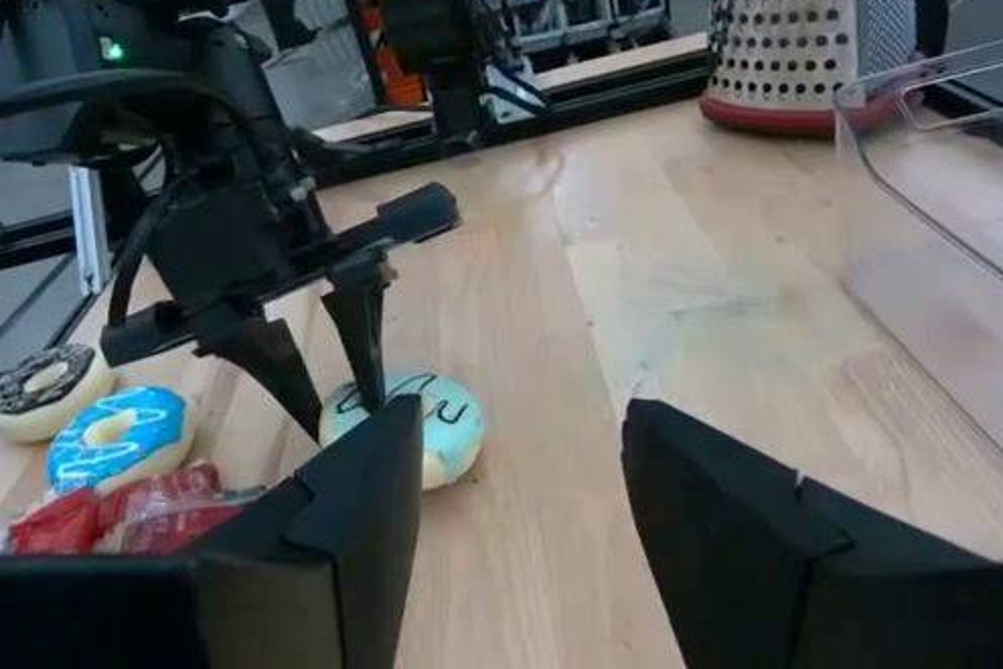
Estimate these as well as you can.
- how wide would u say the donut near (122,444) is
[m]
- Around 0.080 metres across.
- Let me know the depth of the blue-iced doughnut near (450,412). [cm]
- About 32.2 centimetres.
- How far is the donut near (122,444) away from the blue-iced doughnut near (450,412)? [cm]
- It's about 19.3 centimetres.
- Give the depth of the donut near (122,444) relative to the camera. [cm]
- Close to 36.8 centimetres.
